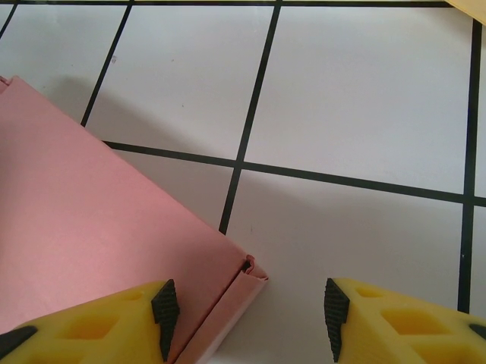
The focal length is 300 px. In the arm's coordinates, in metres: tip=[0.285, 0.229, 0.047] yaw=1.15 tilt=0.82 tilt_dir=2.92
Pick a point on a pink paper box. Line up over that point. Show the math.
Pink paper box: at (89, 230)
Going straight down, the gripper lands at: (267, 294)
Offset right in the image ≈ -0.058 m
Offset up in the image ≈ 0.022 m
Image right, in the arm's axes = (cos(yaw), sin(yaw)) = (cos(1.15), sin(1.15)) = (0.408, 0.913)
Image up, in the arm's axes = (-sin(yaw), cos(yaw)) = (-0.913, 0.408)
Move = offset right * image right + offset up * image up = -0.058 * (0.408, 0.913) + 0.022 * (-0.913, 0.408) = (-0.044, -0.044) m
New position = tip + move = (0.285, 0.229) + (-0.044, -0.044) = (0.241, 0.185) m
Distance to move = sqrt((-0.044)^2 + (-0.044)^2) = 0.062 m
Lined up before moving (within 0.02 m)? 0.062 >= 0.02, so no
